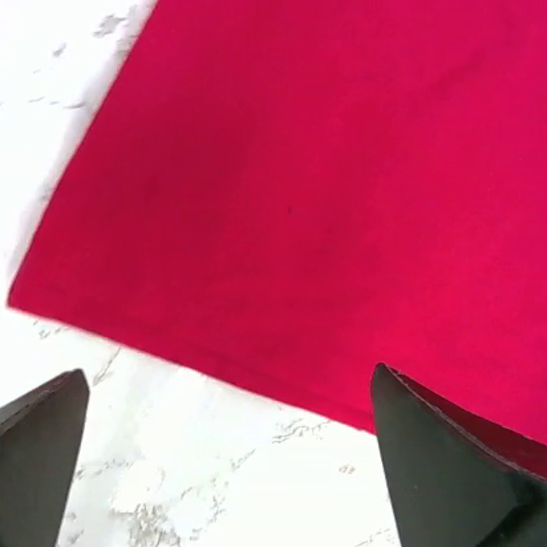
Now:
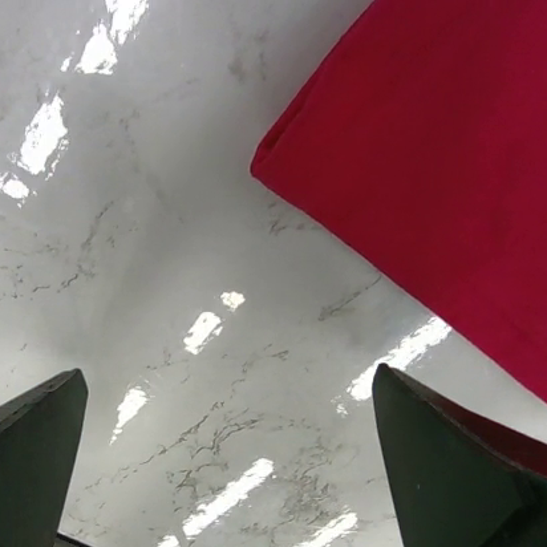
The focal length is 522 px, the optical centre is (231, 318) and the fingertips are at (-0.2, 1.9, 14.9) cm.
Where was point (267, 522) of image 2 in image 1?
out of view
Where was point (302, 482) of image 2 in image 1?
[136, 511]
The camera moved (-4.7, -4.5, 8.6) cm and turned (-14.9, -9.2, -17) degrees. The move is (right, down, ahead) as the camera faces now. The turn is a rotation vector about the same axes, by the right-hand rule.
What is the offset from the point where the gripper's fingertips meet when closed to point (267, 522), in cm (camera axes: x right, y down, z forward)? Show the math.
Same point in image 1: out of view, so can't triangulate
Depth by eye ≈ 20.2 cm
Right of the camera = (x - centre x) · depth / focal length = (267 - 231) · 20.2 / 522 = 1.4 cm
Down from the camera = (y - centre y) · depth / focal length = (522 - 318) · 20.2 / 522 = 7.9 cm
From the fingertips = (right, down, depth) - fingertips = (1.4, 7.9, 20.2) - (-0.2, 1.9, 14.9) = (1.6, 6.0, 5.3) cm
Would the fingertips close on that exact spot? no
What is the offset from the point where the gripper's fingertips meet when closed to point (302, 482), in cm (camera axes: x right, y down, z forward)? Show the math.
Same point in image 1: (136, 511)
Lens distortion: small
Without the rotation = (136, 511) rotated by (14.9, 9.2, 17) degrees = (194, 345)
Disparity in y = 345 - 482 = -137 px
Pixels from centre = 345 - 318 = 27 px
Depth = (focal length · move down - pixels from centre · move ahead) / disparity = (522 · (-4.5) - 27 · 8.6) / (-137) = (-2349 - 232.2) / (-137) = -2581.2 / (-137) = 18.8 cm
Right of the camera = (x - centre x) · depth / focal length = (302 - 231) · 18.8 / 522 = 2.6 cm
Down from the camera = (y - centre y) · depth / focal length = (482 - 318) · 18.8 / 522 = 5.9 cm
From the fingertips = (right, down, depth) - fingertips = (2.6, 5.9, 18.8) - (-0.2, 1.9, 14.9) = (2.8, 4.0, 3.9) cm
Would the fingertips close on that exact spot? no
